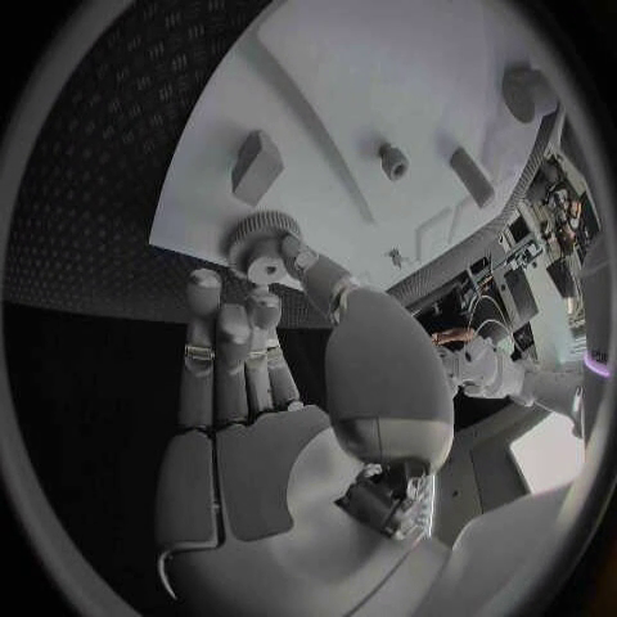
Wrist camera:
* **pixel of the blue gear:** Not in the image
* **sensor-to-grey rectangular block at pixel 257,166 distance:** 5.7 centimeters
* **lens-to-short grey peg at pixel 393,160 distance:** 6.7 centimeters
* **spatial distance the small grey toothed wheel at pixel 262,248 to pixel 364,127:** 8.2 centimeters
